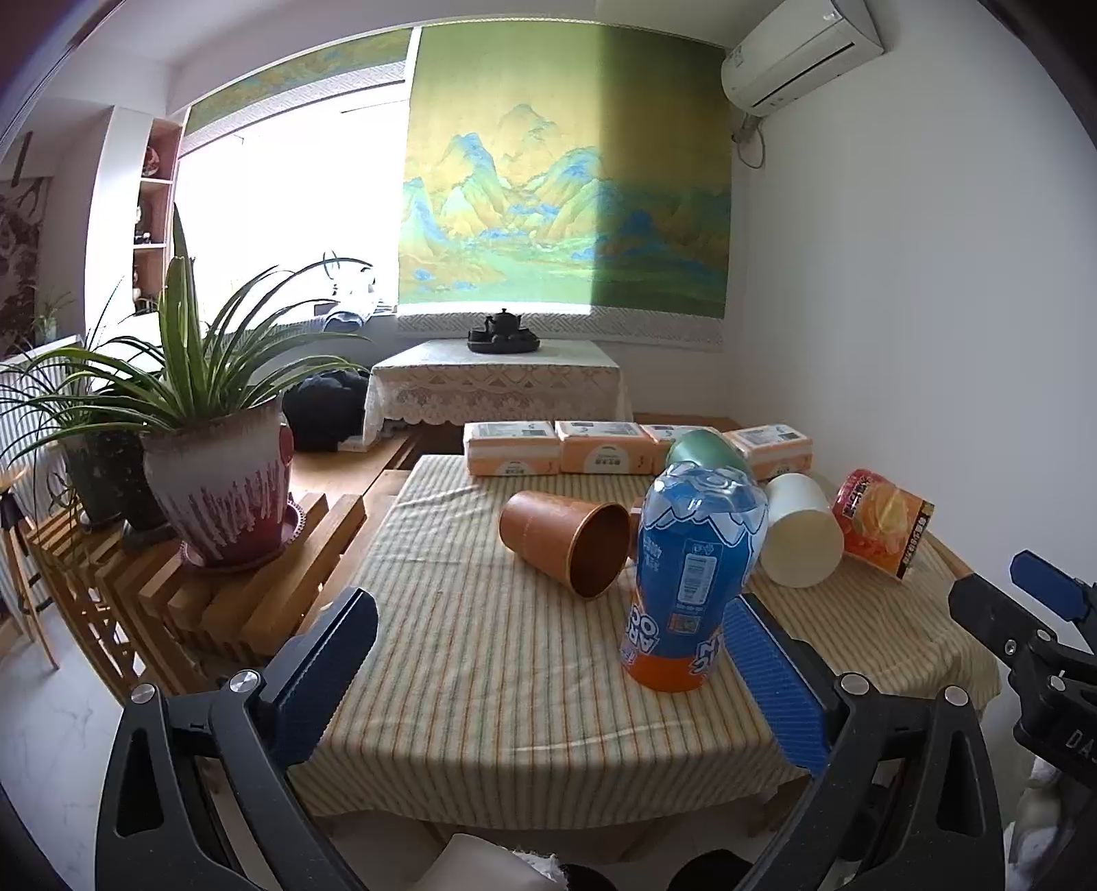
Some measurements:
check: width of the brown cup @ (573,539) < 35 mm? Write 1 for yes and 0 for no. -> 0
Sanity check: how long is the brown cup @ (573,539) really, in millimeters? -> 100 mm
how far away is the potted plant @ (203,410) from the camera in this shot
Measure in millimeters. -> 270 mm
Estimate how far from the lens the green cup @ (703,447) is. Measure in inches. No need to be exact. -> 16 in
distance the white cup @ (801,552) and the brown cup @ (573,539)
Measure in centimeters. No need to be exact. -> 19 cm
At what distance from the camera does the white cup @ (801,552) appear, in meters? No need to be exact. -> 0.30 m
